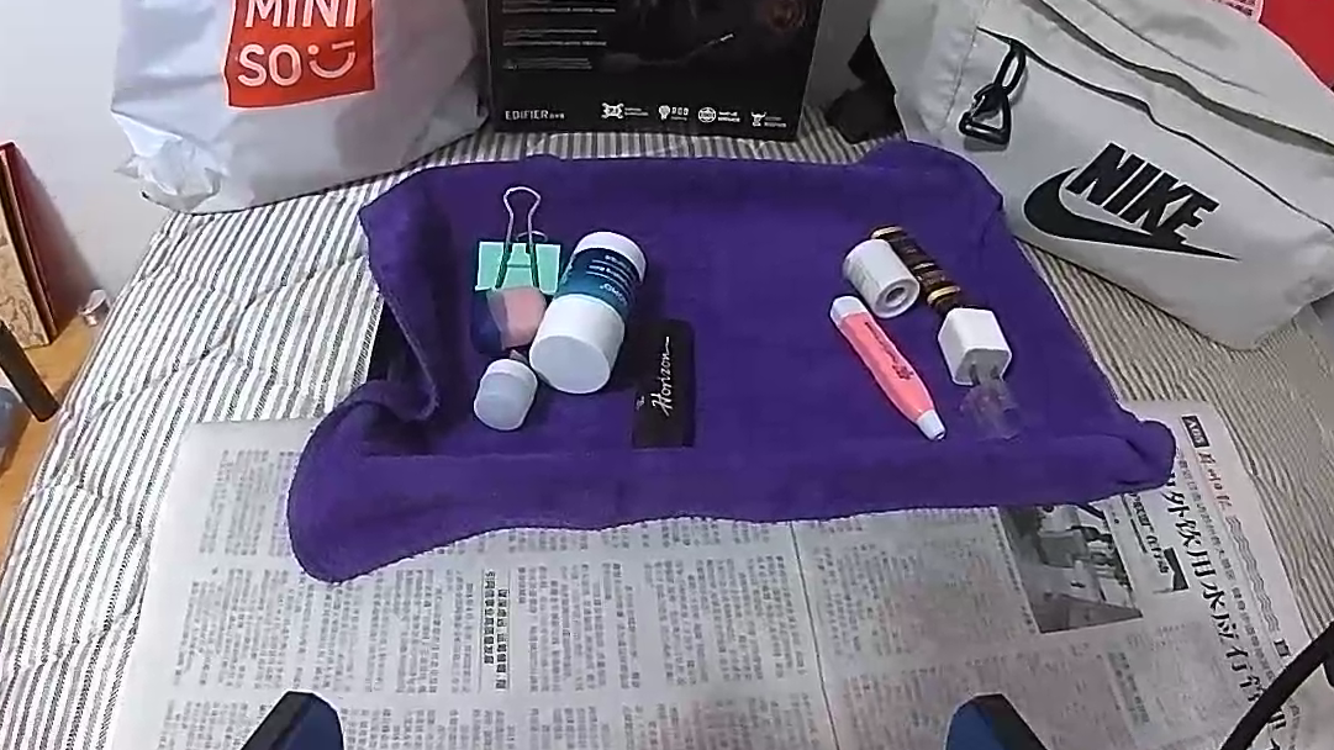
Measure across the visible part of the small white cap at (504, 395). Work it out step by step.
Actual size ≈ 3.2 cm
Edges: (492, 429), (519, 356)
Size in pixels = √((519 − 492)² + (429 − 356)²) = 78 px
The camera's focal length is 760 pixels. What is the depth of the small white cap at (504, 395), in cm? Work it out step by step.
Distance from the camera = focal length × actual size ÷ size in pixels = 760 × 3.2 ÷ 78 = 31.2 cm
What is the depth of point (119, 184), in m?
0.54
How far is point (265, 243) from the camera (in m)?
0.40
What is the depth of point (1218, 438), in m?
0.34
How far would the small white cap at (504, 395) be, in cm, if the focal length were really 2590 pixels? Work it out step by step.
Distance from the camera = focal length × actual size ÷ size in pixels = 2590 × 3.2 ÷ 78 = 106.3 cm
